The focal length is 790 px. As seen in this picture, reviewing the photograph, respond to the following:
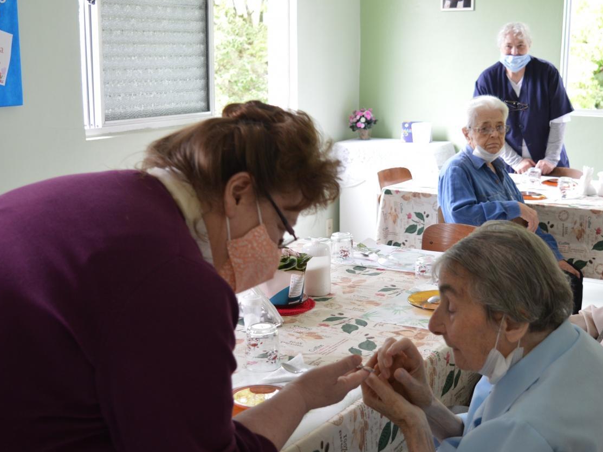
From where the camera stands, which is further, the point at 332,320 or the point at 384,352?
the point at 332,320

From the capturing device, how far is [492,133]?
371 cm

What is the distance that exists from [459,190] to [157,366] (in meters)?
2.91

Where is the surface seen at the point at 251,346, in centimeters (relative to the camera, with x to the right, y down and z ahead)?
(-12, 28, 185)

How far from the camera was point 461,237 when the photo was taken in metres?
3.34

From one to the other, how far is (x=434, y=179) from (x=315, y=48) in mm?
1911

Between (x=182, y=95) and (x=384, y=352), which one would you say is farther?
(x=182, y=95)

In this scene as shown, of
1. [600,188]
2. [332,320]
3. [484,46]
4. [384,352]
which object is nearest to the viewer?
[384,352]

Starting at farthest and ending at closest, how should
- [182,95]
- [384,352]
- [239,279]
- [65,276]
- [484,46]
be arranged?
[484,46] → [182,95] → [384,352] → [239,279] → [65,276]

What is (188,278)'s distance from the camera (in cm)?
99

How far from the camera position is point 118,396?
96 cm

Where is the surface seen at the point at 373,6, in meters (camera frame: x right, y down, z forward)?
(0.60, -1.84, 6.65)

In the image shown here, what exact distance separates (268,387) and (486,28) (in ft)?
16.6

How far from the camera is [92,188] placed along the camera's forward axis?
42.3 inches

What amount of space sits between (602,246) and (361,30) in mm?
3444

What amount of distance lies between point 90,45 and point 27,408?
3664mm

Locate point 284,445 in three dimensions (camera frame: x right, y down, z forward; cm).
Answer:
(-3, 40, 144)

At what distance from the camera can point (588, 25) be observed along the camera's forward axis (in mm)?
5888

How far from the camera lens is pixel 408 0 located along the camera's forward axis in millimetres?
6471

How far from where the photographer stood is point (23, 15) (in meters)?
3.81

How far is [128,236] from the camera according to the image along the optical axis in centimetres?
100

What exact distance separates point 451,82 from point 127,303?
5759mm

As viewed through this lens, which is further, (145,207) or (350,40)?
(350,40)
